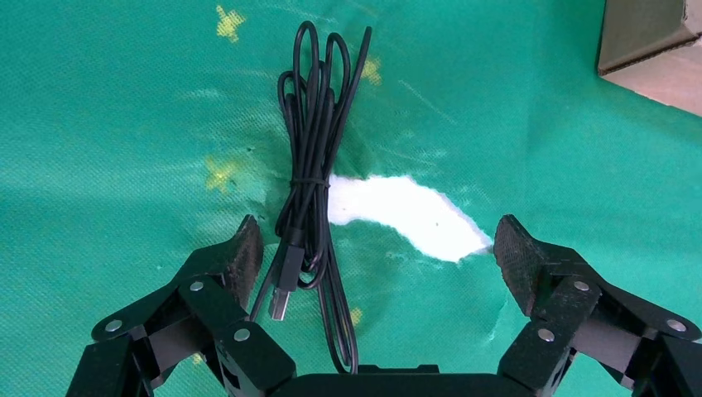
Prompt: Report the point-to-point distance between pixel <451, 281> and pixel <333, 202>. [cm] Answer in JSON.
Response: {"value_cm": 7.7}

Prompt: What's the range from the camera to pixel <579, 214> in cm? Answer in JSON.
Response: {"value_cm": 21.5}

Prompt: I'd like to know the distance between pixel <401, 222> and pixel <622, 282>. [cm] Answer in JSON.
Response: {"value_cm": 15.2}

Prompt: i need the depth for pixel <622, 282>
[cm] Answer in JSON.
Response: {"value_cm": 22.2}

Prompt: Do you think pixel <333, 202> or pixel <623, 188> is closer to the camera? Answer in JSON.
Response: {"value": "pixel <333, 202>"}

